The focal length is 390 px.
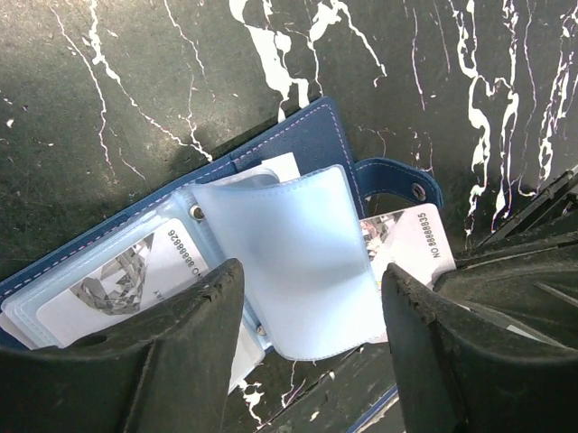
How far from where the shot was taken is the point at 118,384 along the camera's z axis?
57 mm

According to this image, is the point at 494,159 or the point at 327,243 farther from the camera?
the point at 494,159

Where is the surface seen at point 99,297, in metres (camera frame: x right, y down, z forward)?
(-0.064, 0.028, 0.138)

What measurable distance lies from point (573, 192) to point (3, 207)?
45.4cm

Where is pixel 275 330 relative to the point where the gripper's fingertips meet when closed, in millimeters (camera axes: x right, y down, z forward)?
(-14, 26, 7)

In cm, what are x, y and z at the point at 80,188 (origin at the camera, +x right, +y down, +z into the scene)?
(-7.0, -1.0, 13.6)

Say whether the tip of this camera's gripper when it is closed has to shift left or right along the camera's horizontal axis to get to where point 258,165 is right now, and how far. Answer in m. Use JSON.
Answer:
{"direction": "left", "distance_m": 0.021}

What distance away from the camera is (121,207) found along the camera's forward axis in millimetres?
146

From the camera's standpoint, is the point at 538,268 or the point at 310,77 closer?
the point at 538,268

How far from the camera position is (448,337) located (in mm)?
73

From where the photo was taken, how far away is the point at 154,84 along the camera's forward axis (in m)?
0.140

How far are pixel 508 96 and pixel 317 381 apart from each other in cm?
23.8

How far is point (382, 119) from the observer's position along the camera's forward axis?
20.7 cm

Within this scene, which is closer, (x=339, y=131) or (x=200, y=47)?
(x=200, y=47)

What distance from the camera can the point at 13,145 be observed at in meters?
0.123

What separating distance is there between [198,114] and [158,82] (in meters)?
0.018

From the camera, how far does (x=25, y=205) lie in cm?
12.9

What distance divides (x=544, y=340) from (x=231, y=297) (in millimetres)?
126

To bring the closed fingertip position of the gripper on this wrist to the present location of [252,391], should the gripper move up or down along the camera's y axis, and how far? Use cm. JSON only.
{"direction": "down", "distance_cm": 7.3}

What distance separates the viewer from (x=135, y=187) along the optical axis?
0.479 feet

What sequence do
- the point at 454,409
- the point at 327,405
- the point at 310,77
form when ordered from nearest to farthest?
the point at 454,409 < the point at 310,77 < the point at 327,405

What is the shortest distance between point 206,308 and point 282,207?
0.044 meters

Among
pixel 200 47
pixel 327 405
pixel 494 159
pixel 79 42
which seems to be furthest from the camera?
pixel 494 159

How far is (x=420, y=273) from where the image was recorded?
0.155 meters

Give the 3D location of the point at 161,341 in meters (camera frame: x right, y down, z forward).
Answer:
(-0.024, 0.023, 0.075)

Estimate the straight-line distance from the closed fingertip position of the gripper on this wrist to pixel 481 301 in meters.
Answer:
0.072

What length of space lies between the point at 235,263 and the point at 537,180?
0.318 m
